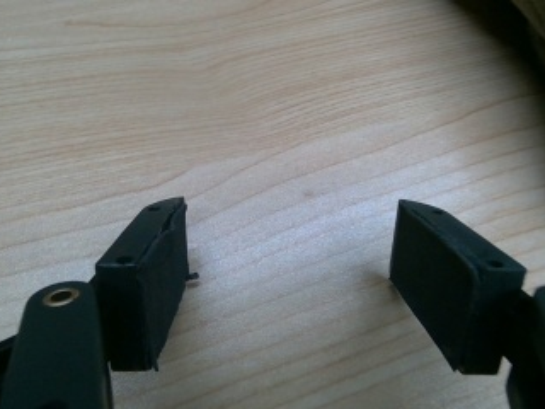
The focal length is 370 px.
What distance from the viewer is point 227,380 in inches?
3.66

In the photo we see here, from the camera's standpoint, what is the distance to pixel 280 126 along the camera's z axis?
0.138 metres

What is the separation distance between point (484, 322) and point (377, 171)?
0.234ft

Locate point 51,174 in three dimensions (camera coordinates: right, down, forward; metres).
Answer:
(-0.074, -0.010, 0.120)

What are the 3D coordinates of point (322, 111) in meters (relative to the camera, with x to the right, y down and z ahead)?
(0.019, -0.036, 0.144)

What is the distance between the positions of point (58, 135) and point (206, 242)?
0.228 feet

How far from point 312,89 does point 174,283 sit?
0.101 metres

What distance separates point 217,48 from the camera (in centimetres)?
15.9

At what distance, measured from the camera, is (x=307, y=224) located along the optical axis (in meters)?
0.118

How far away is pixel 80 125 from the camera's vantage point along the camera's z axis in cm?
13.2

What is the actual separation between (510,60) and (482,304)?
0.147m

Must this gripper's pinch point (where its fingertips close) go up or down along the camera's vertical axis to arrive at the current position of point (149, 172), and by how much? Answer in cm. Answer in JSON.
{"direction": "up", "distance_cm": 1.8}

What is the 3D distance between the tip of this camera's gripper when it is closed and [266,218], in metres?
0.008

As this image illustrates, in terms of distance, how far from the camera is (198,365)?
9.4cm

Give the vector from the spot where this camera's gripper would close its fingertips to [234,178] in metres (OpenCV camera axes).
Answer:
(-0.017, -0.016, 0.011)

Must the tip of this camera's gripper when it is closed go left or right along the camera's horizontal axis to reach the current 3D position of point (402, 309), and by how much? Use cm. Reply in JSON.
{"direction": "right", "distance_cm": 3.3}

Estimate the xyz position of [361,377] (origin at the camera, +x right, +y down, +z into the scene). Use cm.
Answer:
(2.3, 4.5, 9.6)

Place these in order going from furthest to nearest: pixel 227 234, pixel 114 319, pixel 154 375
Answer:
1. pixel 227 234
2. pixel 154 375
3. pixel 114 319

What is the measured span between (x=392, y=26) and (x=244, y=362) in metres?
0.161

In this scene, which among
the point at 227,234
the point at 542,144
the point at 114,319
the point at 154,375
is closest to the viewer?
the point at 114,319

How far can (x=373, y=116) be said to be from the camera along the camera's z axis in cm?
14.5

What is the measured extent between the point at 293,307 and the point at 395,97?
9.6 centimetres

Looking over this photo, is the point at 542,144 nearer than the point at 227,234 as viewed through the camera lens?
No

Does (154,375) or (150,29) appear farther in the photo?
(150,29)

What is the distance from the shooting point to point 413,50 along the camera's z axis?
0.168 meters

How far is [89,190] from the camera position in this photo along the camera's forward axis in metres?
0.118

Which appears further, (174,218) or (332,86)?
(332,86)
